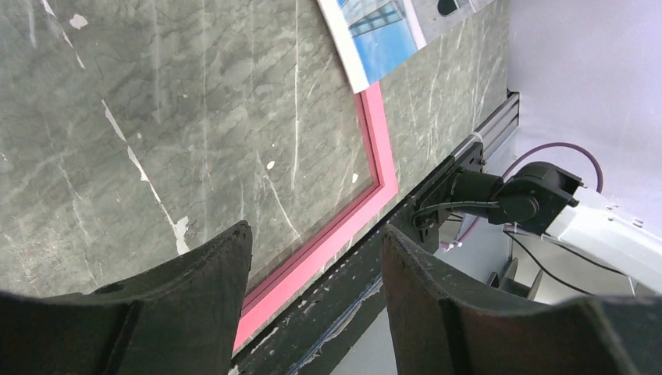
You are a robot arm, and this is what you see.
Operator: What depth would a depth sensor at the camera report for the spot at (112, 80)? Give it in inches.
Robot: 7.0
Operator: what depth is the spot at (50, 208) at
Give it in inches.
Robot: 6.8
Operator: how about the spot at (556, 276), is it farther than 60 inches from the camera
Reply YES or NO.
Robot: NO
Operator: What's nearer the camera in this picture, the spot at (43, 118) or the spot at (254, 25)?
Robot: spot at (43, 118)
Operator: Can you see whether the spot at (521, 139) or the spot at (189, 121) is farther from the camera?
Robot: spot at (521, 139)
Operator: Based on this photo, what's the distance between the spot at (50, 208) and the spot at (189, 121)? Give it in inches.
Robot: 3.4
